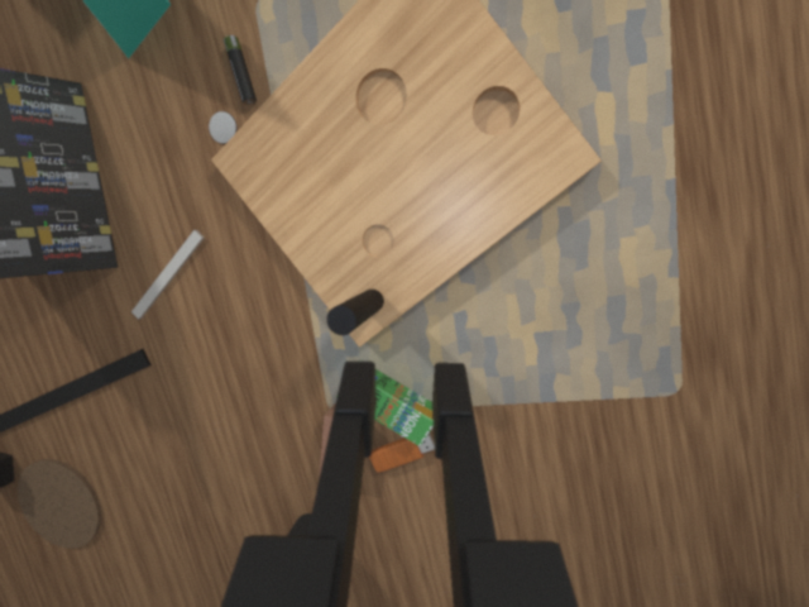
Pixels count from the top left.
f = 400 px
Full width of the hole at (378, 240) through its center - 23 millimetres
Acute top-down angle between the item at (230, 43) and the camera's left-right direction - 74 degrees
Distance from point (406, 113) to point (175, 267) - 225 millimetres
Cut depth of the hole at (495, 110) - 8 millimetres
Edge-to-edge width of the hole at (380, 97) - 35 millimetres
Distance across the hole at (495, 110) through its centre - 29 millimetres
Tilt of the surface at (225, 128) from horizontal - 0 degrees
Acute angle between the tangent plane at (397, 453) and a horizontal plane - 2 degrees
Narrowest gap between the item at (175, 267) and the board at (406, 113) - 53 millimetres
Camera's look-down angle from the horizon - 75 degrees
